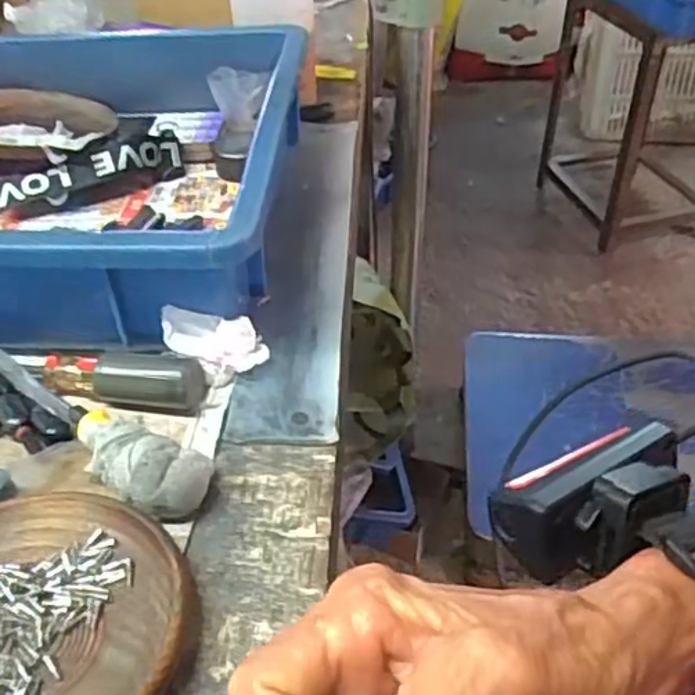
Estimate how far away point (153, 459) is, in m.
0.317
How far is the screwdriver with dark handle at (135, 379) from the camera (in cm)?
37.0
